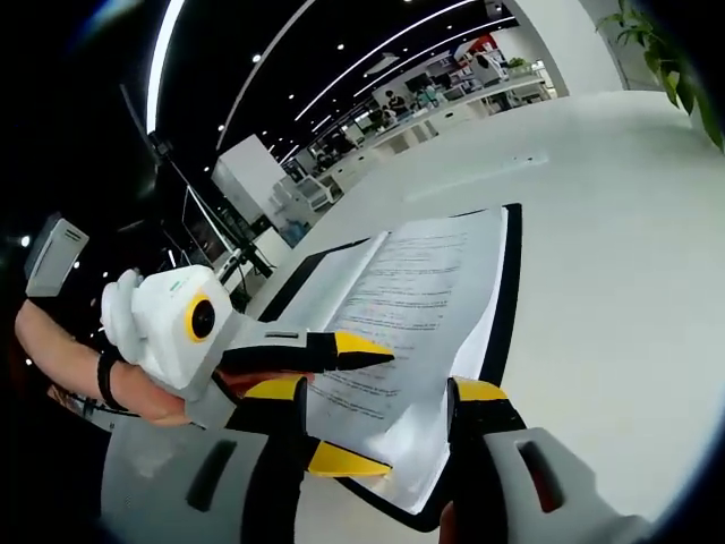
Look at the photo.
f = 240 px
From the viewpoint of this photo, the spot at <355, 224> is 55 centimetres away.
Between the spot at <484, 298> and the spot at <288, 236>, the more distant from the lens is the spot at <288, 236>.
Looking through the camera, the spot at <329, 367> is about 17 centimetres away.
The depth at the spot at <431, 115> is 193 centimetres.
The distance between the lens and the spot at <225, 149> is 373 centimetres.
The camera is separated from the spot at <223, 204> by 428 centimetres.
From the spot at <225, 149> to the spot at <355, 224> it is 502 centimetres.
